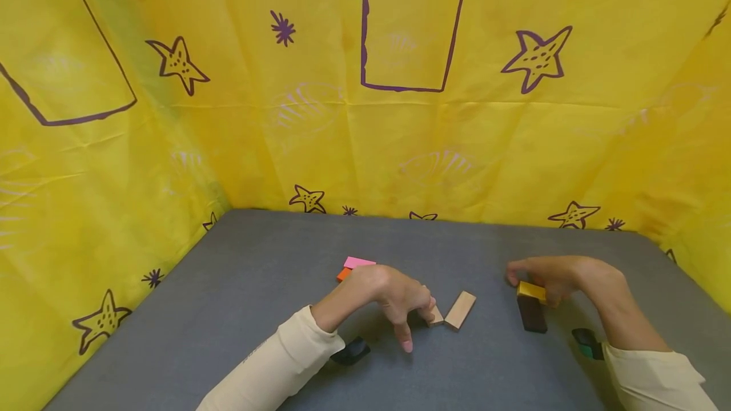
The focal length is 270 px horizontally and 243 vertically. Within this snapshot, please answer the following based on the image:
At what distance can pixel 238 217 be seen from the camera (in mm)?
696

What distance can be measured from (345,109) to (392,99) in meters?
0.093

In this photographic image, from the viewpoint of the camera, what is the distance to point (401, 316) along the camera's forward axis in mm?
343

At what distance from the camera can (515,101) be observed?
475mm

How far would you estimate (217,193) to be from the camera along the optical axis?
70.2cm

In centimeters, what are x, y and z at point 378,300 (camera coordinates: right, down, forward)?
(1.1, 13.1, 32.7)

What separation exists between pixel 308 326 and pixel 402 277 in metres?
0.133

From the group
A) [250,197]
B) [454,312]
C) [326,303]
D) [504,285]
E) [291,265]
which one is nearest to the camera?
[326,303]

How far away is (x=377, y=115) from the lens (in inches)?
19.70

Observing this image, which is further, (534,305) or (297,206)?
(297,206)

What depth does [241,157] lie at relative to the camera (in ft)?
1.976

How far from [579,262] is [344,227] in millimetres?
448

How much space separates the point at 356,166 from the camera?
1.931 feet

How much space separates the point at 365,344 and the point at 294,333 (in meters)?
0.100

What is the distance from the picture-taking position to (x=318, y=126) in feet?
1.772

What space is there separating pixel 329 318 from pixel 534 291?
1.215ft

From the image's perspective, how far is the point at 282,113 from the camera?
1.718 feet

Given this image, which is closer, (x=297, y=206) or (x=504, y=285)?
(x=504, y=285)

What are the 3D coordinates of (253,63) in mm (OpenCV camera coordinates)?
(-205, -277, 468)

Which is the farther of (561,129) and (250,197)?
(250,197)

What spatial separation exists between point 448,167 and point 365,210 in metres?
0.235

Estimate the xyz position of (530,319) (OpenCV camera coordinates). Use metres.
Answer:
(0.262, 0.209, 0.434)

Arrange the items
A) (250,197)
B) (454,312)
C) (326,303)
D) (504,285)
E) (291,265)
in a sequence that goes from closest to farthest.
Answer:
(326,303), (454,312), (504,285), (291,265), (250,197)
